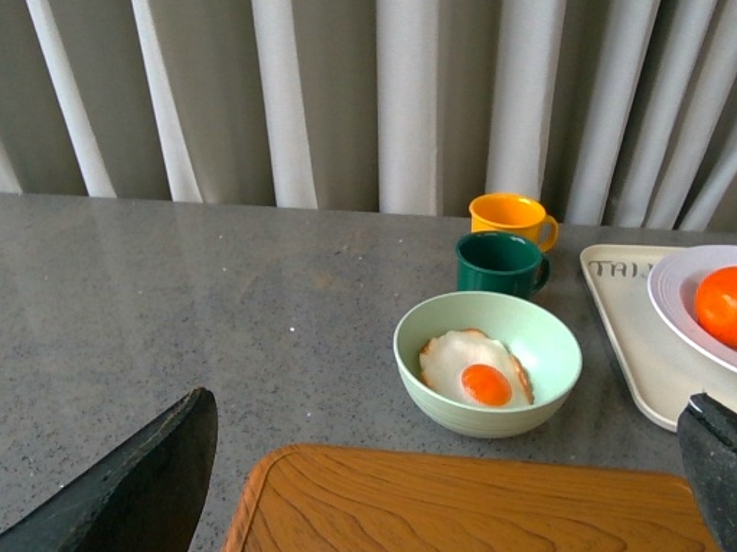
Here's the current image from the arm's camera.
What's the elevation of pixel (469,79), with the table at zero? approximately 160 mm
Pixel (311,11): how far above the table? approximately 229 mm
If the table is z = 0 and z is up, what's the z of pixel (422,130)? approximately 112 mm
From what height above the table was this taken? approximately 301 mm
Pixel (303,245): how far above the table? approximately 0 mm
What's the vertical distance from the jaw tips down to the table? approximately 229 mm
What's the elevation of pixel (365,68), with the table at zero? approximately 166 mm
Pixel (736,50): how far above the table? approximately 203 mm
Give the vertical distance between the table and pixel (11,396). approximately 0 mm
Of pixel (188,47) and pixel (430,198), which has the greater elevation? pixel (188,47)
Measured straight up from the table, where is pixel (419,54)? approximately 192 mm
